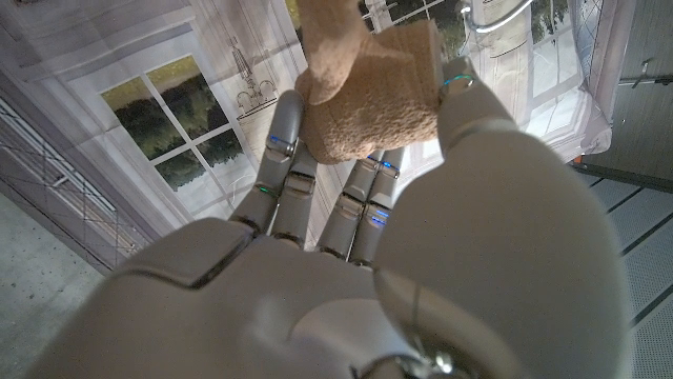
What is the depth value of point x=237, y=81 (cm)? 45.3 cm
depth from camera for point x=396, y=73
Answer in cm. 9.5 cm
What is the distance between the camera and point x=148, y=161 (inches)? 18.0 in
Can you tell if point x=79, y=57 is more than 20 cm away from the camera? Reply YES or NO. YES
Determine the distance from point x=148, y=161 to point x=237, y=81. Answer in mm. 226 mm
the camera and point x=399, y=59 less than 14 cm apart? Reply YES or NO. YES
